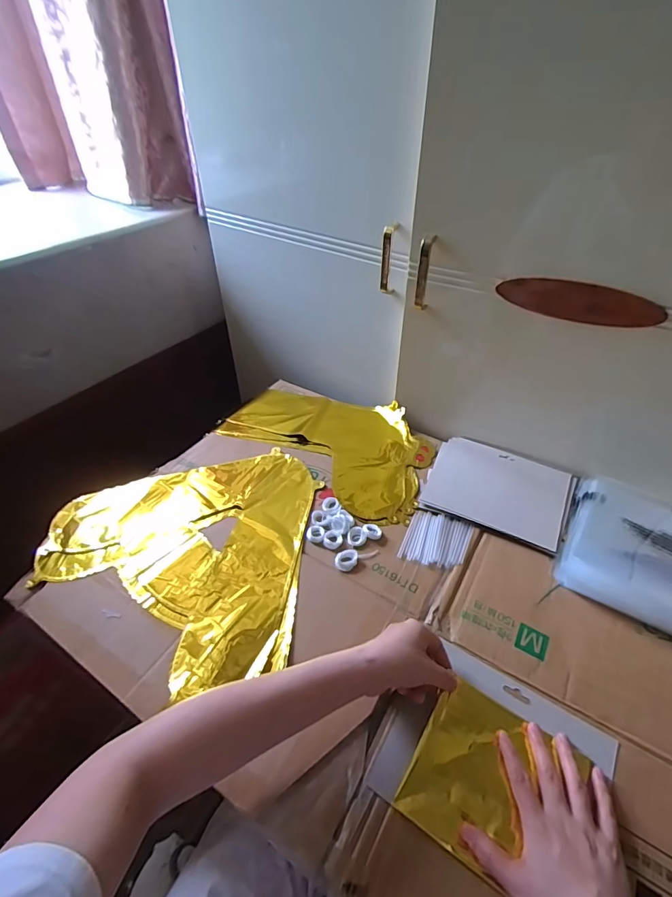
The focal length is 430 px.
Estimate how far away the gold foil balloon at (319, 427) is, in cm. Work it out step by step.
Edge pixels: (240, 408), (412, 514)
Actual size ≈ 35.5 cm
Size in the image = √((412 − 240)² + (514 − 408)²) = 202 px
Depth = focal length × actual size ÷ size in the image = 430 × 35.5 ÷ 202 = 75.6 cm
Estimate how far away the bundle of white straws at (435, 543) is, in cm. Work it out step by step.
Edge pixels: (406, 531), (467, 551)
Actual size ≈ 8.9 cm
Size in the image = √((467 − 406)² + (551 − 531)²) = 64 px
Depth = focal length × actual size ÷ size in the image = 430 × 8.9 ÷ 64 = 59.8 cm
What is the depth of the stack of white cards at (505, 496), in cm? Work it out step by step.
Edge pixels: (428, 470), (564, 519)
Actual size ≈ 22.2 cm
Size in the image = √((564 − 428)² + (519 − 470)²) = 145 px
Depth = focal length × actual size ÷ size in the image = 430 × 22.2 ÷ 145 = 65.8 cm
